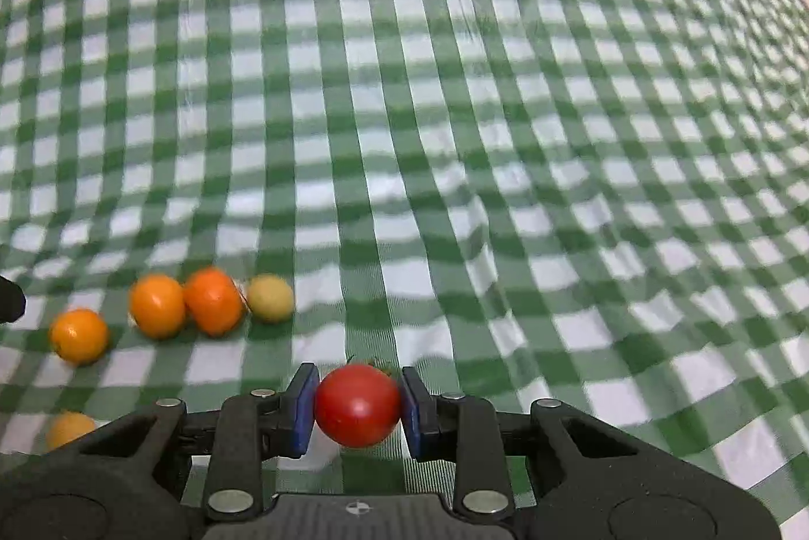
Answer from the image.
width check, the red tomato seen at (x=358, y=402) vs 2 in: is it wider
No
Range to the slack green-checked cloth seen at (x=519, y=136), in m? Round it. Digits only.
0.39
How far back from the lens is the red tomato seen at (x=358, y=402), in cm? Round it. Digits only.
12
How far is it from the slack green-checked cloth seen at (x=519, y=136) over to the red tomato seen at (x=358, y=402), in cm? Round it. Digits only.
35
